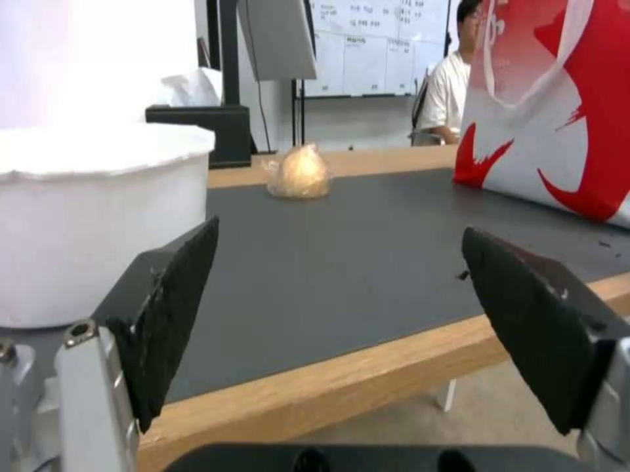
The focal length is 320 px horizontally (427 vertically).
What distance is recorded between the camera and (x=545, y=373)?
8.6 cm

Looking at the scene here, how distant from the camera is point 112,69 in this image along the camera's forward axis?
0.681 meters

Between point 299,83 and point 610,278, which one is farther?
point 299,83

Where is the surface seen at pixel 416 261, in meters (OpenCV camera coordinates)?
(0.109, 0.019, 0.339)

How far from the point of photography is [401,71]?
3222 millimetres

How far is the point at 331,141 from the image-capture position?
3.250 metres

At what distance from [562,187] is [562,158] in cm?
3.3

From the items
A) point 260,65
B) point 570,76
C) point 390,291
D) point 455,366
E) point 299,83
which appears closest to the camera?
point 455,366

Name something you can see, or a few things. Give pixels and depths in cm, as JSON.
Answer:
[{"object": "bag", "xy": [558, 111], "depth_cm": 41.1}, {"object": "bowl", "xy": [98, 216], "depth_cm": 22.1}]

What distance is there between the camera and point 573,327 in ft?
0.251

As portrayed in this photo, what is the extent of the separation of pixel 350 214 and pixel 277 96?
2.668 meters

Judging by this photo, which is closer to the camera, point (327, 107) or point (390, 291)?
point (390, 291)

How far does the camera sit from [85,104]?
68.0 centimetres

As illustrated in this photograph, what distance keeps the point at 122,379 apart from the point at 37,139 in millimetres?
380

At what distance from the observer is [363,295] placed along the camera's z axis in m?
0.287

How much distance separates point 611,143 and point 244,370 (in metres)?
0.464

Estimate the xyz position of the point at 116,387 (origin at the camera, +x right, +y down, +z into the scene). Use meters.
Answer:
(-0.044, 0.025, 0.071)

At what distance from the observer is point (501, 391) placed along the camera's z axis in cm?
132.7
